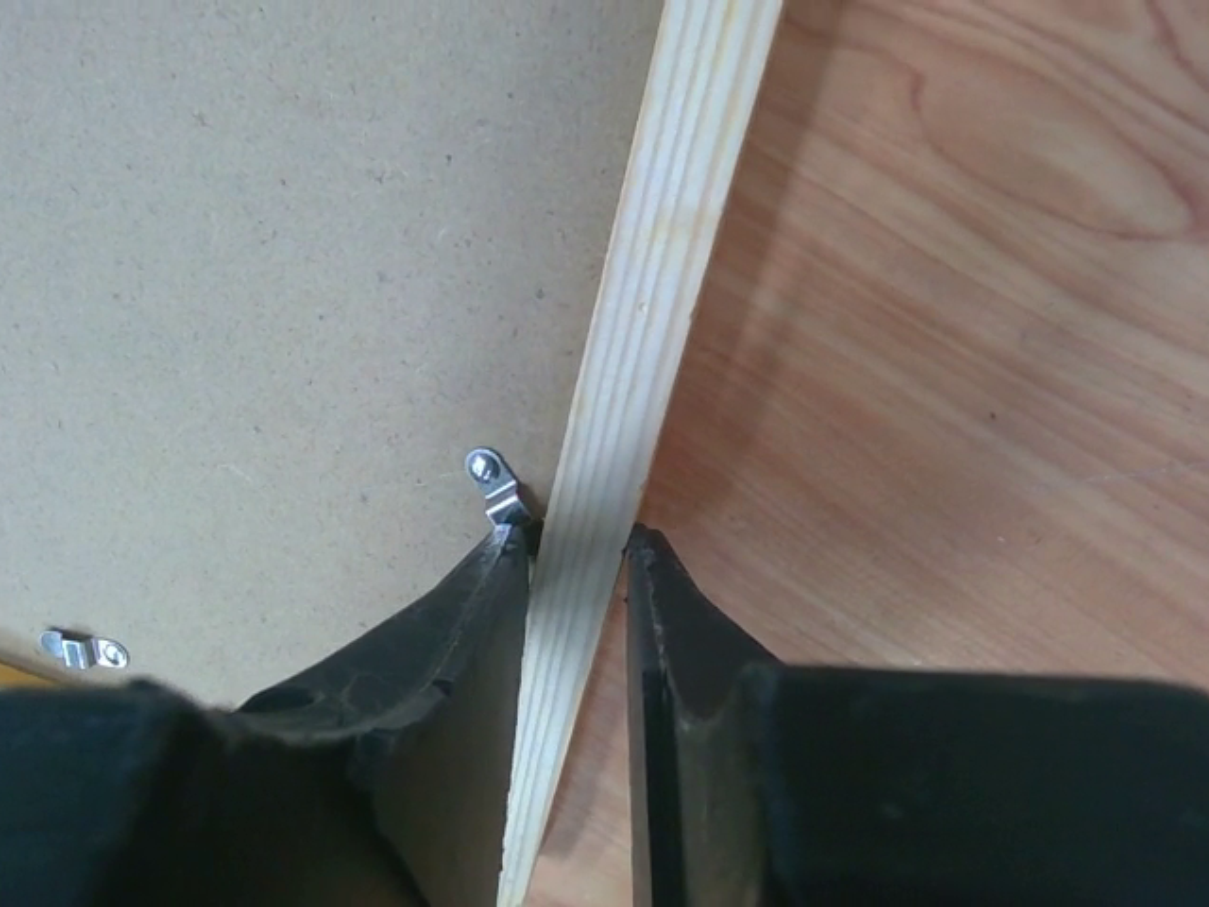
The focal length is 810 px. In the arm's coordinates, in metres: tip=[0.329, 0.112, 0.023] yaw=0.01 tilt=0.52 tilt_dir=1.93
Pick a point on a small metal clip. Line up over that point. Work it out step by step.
Small metal clip: at (80, 650)
Where the gripper would land: (565, 546)
Offset right in the picture ≈ -0.123 m
Offset up in the picture ≈ -0.044 m
Picture right, in the arm's axes = (cos(yaw), sin(yaw)) = (cos(0.01), sin(0.01)) = (1.000, 0.010)
Picture up, in the arm's axes = (-sin(yaw), cos(yaw)) = (-0.010, 1.000)
Move = offset right · picture right + offset up · picture up = -0.123 · (1.000, 0.010) + (-0.044) · (-0.010, 1.000) = (-0.123, -0.045) m
Goal = tip + move = (0.329, 0.112) + (-0.123, -0.045) = (0.206, 0.067) m
Distance to move = √((-0.123)² + (-0.045)²) = 0.131 m
Lined up already (within 0.02 m)? 0.131 ≥ 0.02, so no
